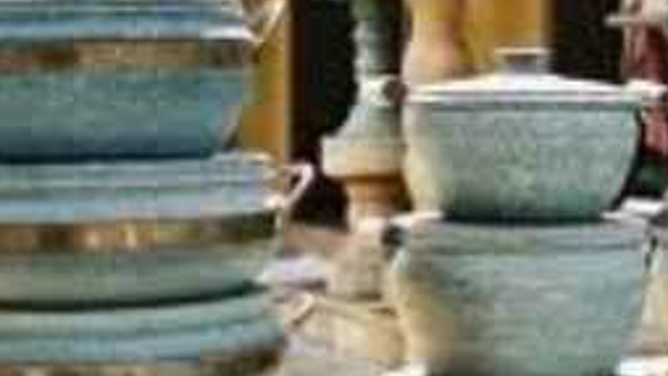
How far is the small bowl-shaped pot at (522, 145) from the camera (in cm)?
159.2
